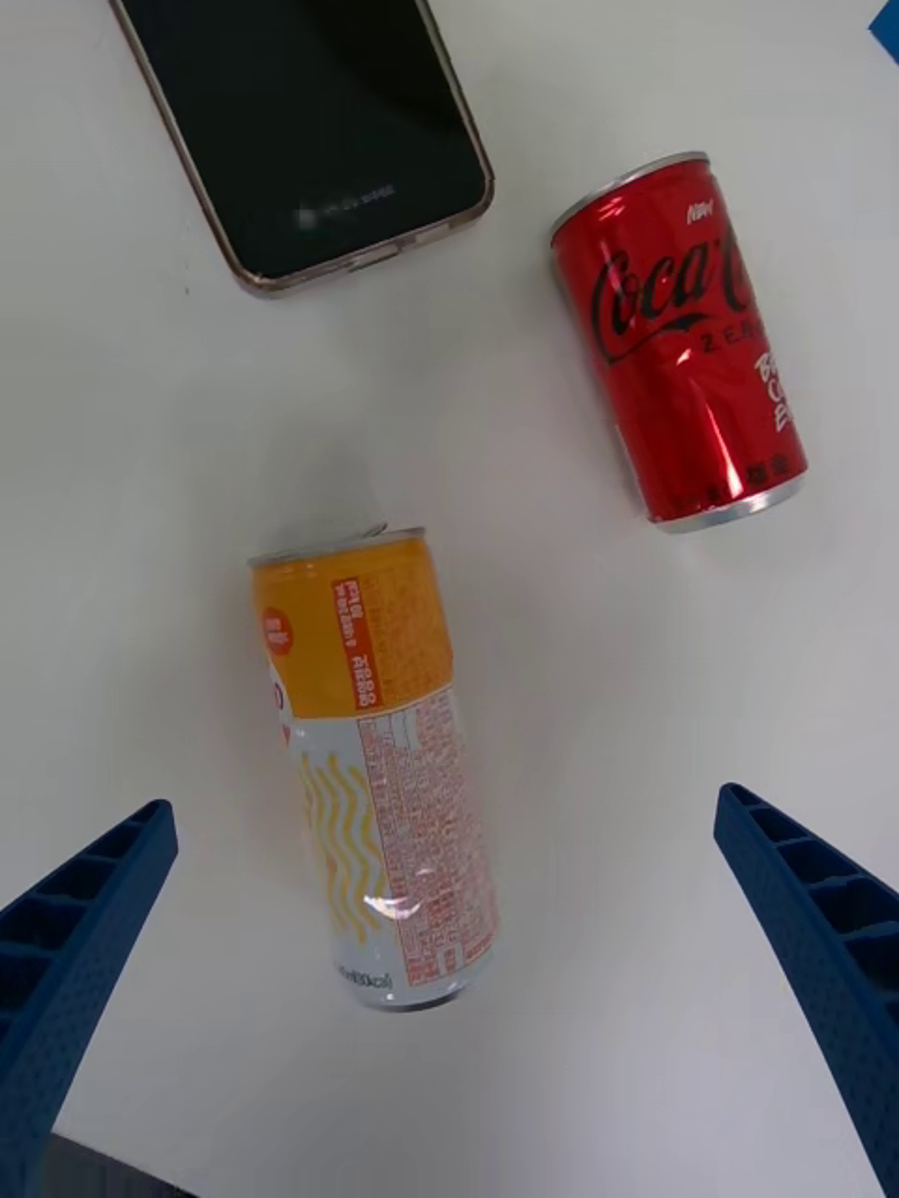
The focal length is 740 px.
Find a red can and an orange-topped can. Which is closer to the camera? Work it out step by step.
Red can: at (688, 347), depth: about 21.4 cm
Orange-topped can: at (375, 777), depth: about 19.3 cm
Comparison: 19.3 < 21.4
Answer: orange-topped can
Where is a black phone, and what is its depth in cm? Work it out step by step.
Pixel: (309, 131)
Endpoints: (180, 156), (445, 53)
Size in pixels = sqrt((445 - 180)^2 + (156 - 53)^2) = 284 px
Actual size: about 7.9 cm
Distance = focal length * actual size / size in pixels = 740 * 7.9 / 284 = 20.6 cm
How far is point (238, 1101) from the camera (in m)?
0.240
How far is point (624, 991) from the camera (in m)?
0.274
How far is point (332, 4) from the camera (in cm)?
19.4
